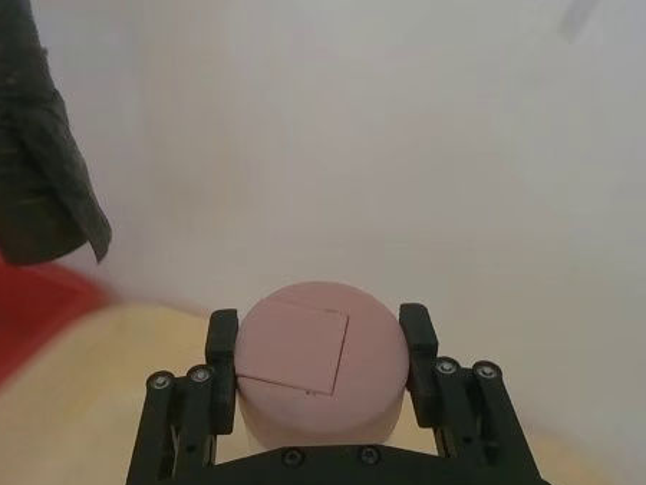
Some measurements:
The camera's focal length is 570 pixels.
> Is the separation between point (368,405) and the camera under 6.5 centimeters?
nope
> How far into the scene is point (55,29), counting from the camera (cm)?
33.1
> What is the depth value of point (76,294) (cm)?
39.7
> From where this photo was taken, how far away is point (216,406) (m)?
0.146
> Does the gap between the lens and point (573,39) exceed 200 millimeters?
yep
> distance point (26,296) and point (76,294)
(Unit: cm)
5.2
